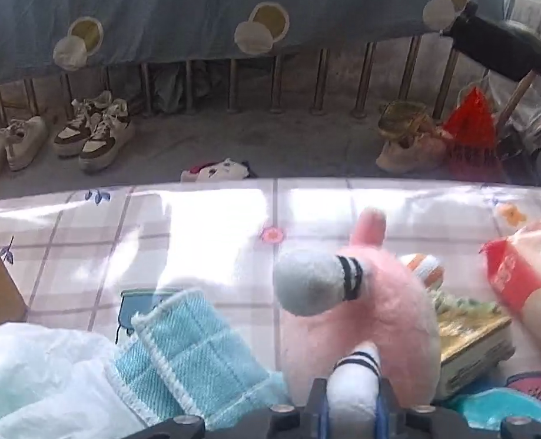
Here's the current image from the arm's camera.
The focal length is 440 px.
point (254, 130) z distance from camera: 139 cm
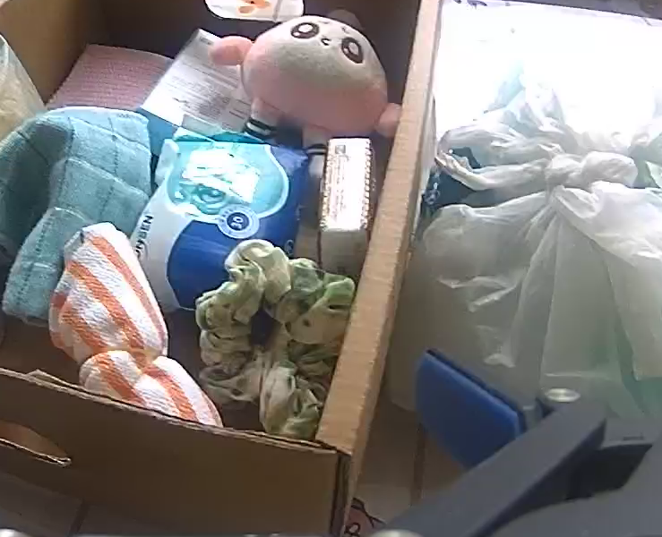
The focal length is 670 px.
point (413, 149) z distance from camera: 27 cm
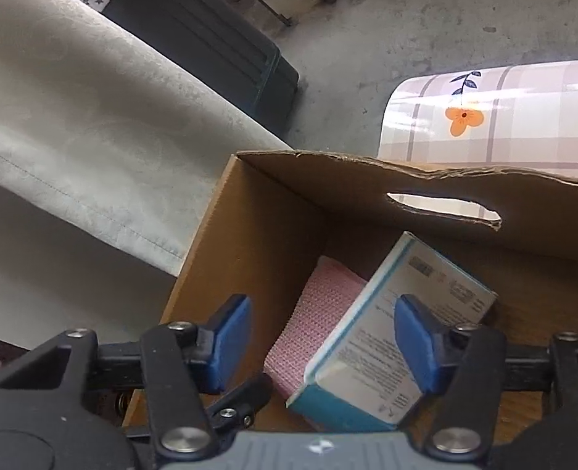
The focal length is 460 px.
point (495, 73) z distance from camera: 34 cm
